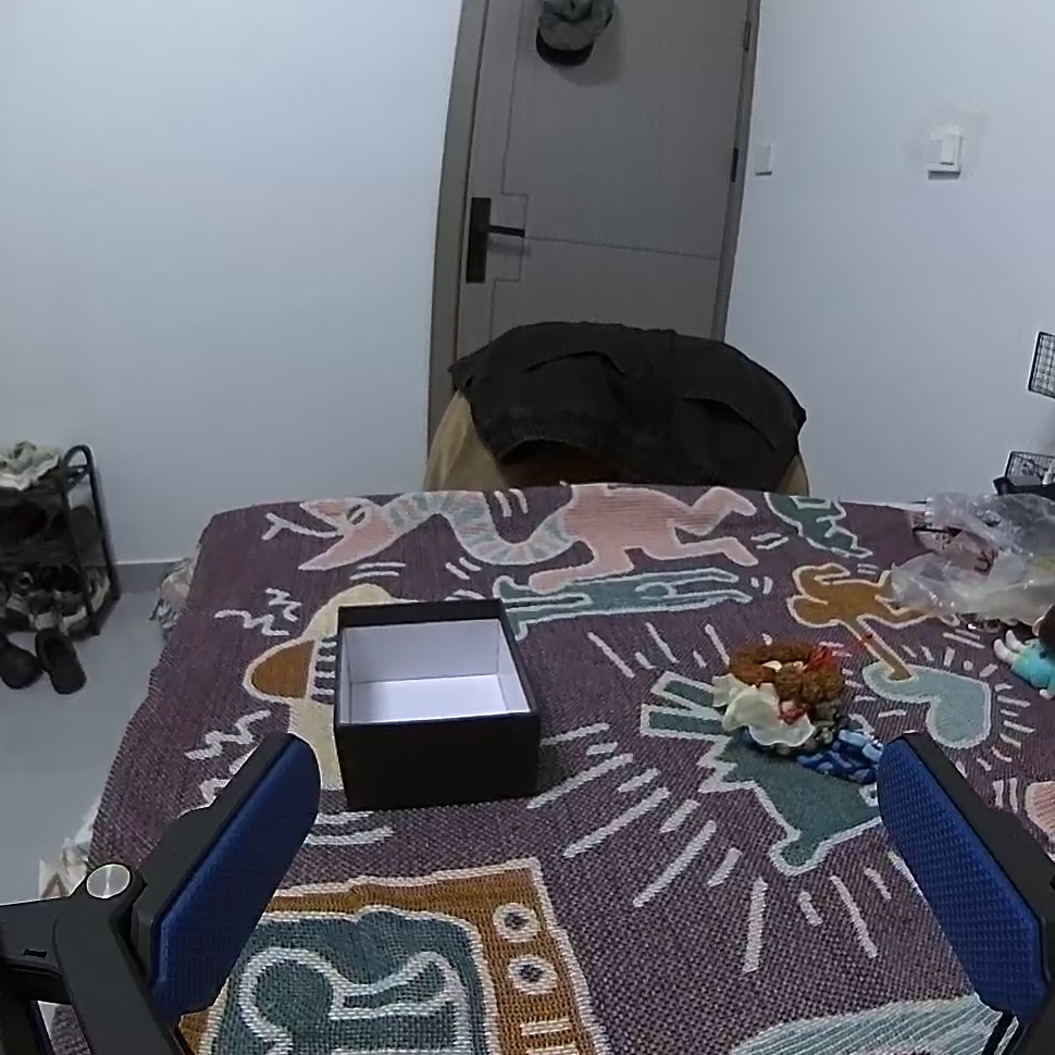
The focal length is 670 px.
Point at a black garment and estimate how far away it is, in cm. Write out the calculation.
Location: (675, 410)
Edge pixels: (453, 382), (802, 424)
Apparent size = √((802 - 453)² + (424 - 382)²) = 352 px
True size ≈ 49.5 cm
Depth = focal length × true size / apparent size = 670 × 49.5 / 352 = 94.2 cm
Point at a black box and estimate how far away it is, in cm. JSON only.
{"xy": [434, 695], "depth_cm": 41.2}
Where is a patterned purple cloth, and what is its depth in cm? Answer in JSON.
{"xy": [682, 975], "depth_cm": 25.0}
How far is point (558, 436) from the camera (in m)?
0.822
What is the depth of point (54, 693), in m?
1.255
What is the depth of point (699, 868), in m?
0.309
